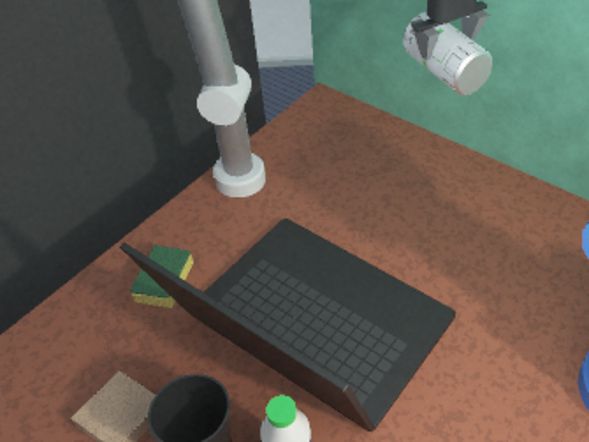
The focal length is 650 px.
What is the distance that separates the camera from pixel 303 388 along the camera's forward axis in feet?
2.833

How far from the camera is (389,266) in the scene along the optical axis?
3.260 feet

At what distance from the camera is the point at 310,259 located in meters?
1.000

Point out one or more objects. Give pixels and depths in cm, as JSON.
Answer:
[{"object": "laptop", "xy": [317, 319], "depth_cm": 92.4}, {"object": "sponge", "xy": [173, 261], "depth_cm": 99.5}]

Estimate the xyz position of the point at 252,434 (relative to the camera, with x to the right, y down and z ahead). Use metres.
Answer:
(-0.051, 0.268, 0.832)

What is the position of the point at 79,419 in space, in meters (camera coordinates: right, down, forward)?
(-0.258, 0.243, 0.841)

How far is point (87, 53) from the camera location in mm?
1101

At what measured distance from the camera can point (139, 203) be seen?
1351 mm

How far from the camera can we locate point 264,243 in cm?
102.8

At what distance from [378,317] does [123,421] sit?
1.158 feet

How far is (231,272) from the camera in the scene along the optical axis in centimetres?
99.6

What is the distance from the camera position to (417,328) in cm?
90.0
